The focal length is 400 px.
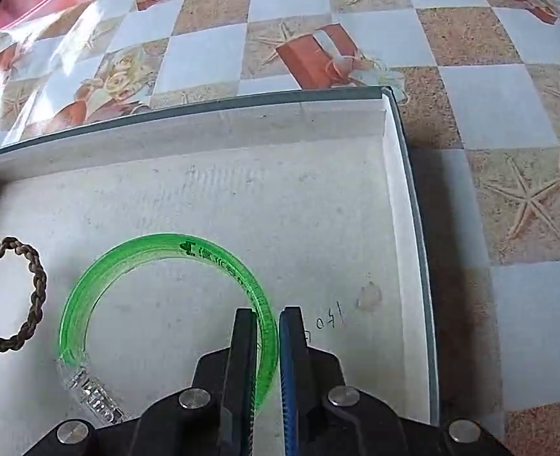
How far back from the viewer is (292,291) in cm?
17.1

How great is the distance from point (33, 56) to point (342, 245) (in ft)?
1.21

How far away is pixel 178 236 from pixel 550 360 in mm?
167

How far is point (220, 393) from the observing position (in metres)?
0.08

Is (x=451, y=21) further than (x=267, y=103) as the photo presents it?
Yes

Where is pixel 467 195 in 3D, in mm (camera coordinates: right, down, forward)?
(93, -16, 179)

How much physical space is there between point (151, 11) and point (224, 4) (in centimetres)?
7.7

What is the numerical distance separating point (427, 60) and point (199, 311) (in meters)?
0.20

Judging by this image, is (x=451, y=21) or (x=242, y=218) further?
(x=451, y=21)

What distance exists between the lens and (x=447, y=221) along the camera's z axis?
17.6cm

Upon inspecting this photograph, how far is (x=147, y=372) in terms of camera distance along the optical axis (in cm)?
16.3

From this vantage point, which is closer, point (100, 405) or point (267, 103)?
point (100, 405)

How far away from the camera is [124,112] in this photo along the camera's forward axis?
24.9cm

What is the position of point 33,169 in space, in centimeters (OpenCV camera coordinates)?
(-16.7, -4.0, 22.9)

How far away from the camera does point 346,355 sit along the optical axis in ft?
0.51

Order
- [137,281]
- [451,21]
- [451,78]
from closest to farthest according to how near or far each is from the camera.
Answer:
[137,281] → [451,78] → [451,21]

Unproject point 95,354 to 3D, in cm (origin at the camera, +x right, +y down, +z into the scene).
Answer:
(-9.0, 6.2, 17.1)

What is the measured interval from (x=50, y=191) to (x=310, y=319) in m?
0.18

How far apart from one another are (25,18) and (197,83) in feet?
2.44

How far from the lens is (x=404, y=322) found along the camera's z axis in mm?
156

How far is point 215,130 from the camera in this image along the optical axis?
0.659 ft

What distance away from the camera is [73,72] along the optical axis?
0.29m

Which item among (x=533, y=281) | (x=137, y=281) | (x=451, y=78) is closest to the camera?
(x=533, y=281)
